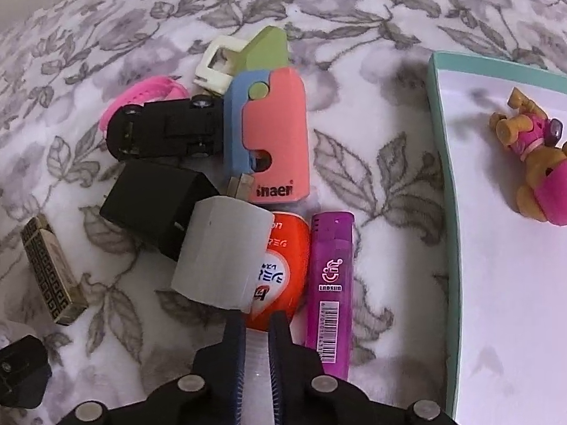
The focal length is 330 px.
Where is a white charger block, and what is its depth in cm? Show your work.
Location: (226, 237)
Opposite edges: (208, 304), (238, 199)
Span in pixels = sqrt((238 - 208)^2 + (304 - 199)^2) = 109 px
Real span: about 4.4 cm
Depth = focal length * real span / span in pixels = 330 * 4.4 / 109 = 13.3 cm
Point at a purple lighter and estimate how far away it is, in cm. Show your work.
Location: (332, 247)
Opposite edges: (307, 294), (352, 295)
Span in pixels = sqrt((352 - 307)^2 + (295 - 294)^2) = 45 px
Real span: about 2.0 cm
Depth = focal length * real span / span in pixels = 330 * 2.0 / 45 = 14.7 cm
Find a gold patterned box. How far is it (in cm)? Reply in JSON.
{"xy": [62, 293], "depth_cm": 16.6}
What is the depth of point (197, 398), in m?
0.07
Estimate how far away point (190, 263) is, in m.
0.14
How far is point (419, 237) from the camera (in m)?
0.15
